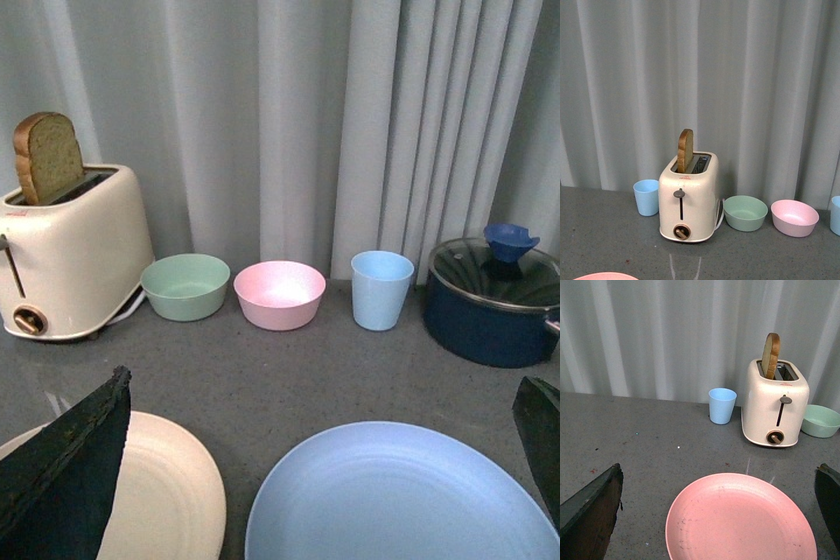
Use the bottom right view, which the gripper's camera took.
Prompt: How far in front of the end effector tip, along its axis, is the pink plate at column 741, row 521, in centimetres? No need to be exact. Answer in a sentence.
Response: Only counting the approach direction, the pink plate at column 741, row 521 is forward of the fingertip plane by 18 cm.

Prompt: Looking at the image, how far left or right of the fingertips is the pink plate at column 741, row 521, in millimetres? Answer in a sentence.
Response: The side offset from the fingertips to the pink plate at column 741, row 521 works out to 67 mm right.

